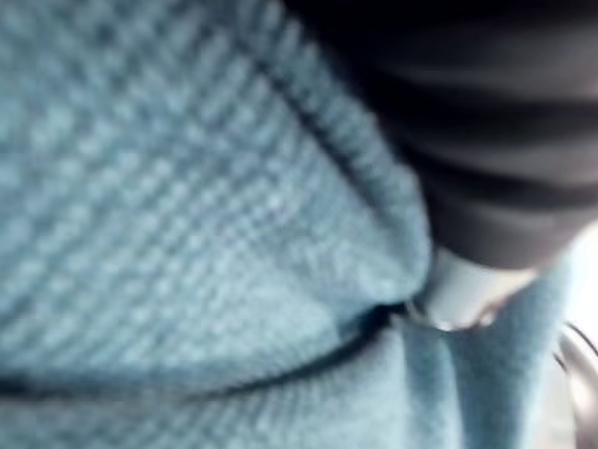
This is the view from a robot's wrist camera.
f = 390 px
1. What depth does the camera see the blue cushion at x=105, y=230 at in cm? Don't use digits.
Five centimetres.
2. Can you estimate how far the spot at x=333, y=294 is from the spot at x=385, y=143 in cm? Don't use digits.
Four centimetres.
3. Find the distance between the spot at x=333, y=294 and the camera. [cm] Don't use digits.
Nine centimetres.
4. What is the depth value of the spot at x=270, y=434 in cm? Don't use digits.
Eight centimetres.
